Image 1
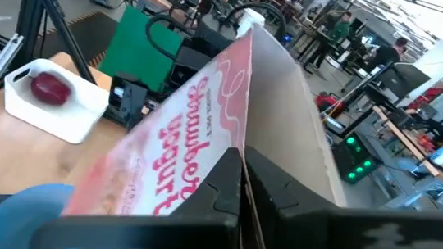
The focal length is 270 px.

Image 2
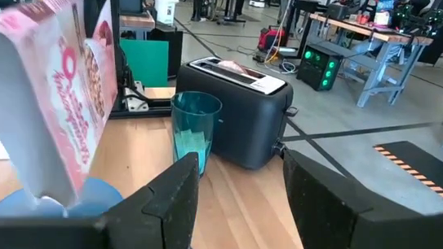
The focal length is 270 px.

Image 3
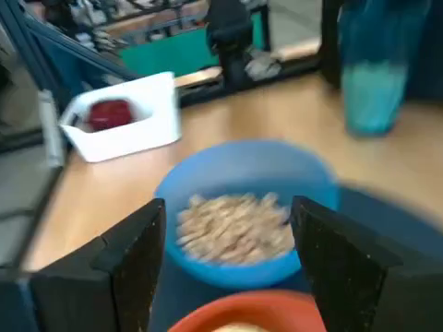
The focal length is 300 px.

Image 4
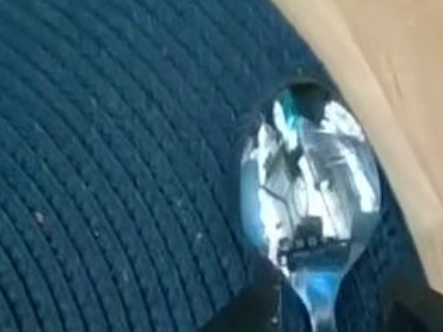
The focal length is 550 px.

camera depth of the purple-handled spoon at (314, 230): 0.12 meters
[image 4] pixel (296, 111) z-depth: 0.13 meters
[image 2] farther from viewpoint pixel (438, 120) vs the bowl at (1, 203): pixel (438, 120)
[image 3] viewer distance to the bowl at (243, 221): 0.31 meters
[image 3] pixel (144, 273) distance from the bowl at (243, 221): 0.24 meters
